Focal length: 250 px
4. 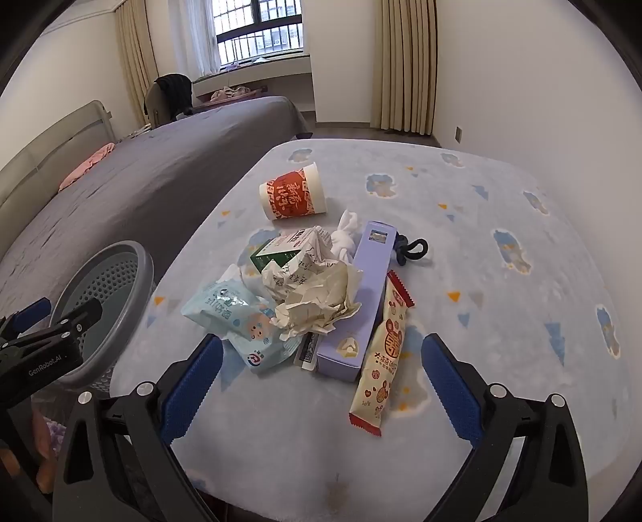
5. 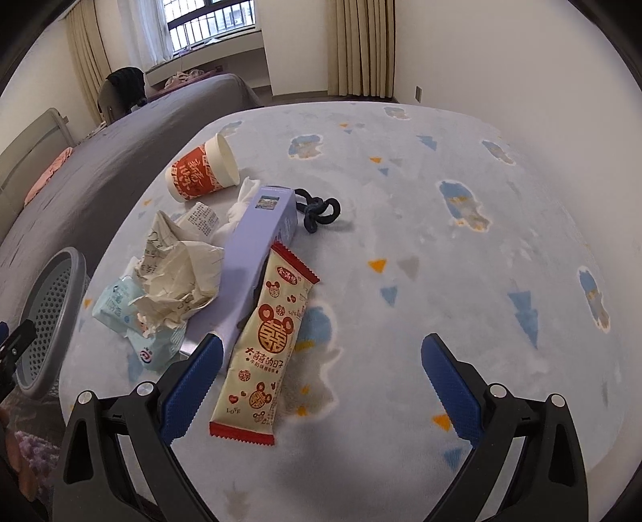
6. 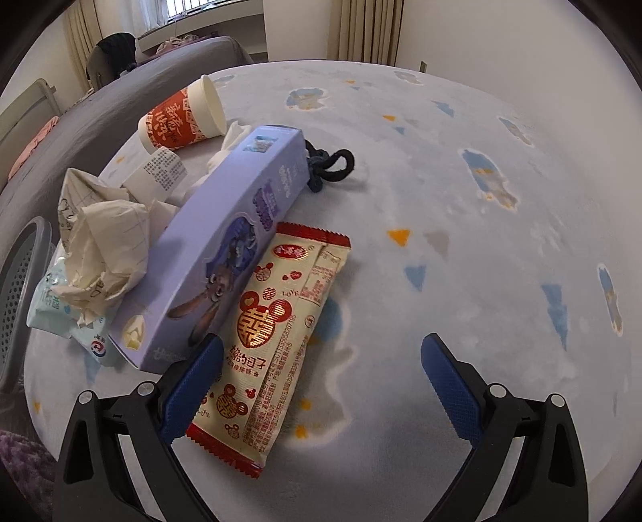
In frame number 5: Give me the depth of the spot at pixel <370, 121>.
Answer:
about 37.9 centimeters
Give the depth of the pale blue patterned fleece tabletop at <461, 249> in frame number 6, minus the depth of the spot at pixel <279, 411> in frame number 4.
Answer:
-2.5 centimeters
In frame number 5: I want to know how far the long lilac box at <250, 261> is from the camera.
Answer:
about 15.8 centimeters
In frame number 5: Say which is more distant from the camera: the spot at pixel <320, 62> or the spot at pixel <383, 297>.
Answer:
the spot at pixel <320, 62>
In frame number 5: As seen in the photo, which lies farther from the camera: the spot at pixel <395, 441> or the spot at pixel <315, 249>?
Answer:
the spot at pixel <315, 249>
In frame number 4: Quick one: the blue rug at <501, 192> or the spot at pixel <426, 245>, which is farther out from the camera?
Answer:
the blue rug at <501, 192>
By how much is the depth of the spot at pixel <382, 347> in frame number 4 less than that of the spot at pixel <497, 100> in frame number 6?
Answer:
16.5 centimeters
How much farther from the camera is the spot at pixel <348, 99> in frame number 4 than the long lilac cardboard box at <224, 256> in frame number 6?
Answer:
168.0 centimeters
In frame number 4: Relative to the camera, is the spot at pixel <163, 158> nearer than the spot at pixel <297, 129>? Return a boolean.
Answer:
true
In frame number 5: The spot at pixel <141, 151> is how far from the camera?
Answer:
about 53.0 centimeters
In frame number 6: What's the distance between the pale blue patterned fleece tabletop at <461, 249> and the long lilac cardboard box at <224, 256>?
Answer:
about 14.7 centimeters
